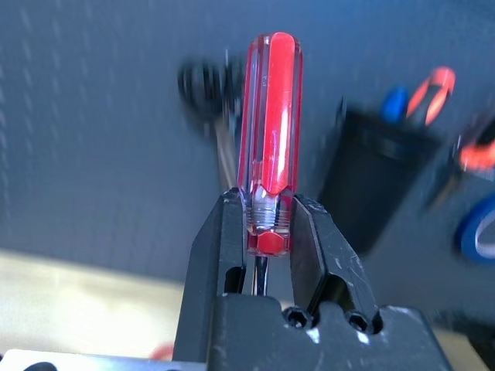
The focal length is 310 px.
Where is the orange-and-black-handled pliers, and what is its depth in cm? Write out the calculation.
Position in the image: (427, 102)
Endpoints: (414, 122), (448, 68)
Span in pixels = √((448 − 414)² + (122 − 68)²) = 64 px
Real span ≈ 5.5 cm
Depth = focal length × real span ÷ span in pixels = 310 × 5.5 ÷ 64 = 26.6 cm
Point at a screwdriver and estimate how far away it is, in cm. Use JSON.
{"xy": [267, 177], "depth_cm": 11.9}
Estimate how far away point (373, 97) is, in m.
0.300
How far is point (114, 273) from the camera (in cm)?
38.8
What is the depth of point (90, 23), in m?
0.255
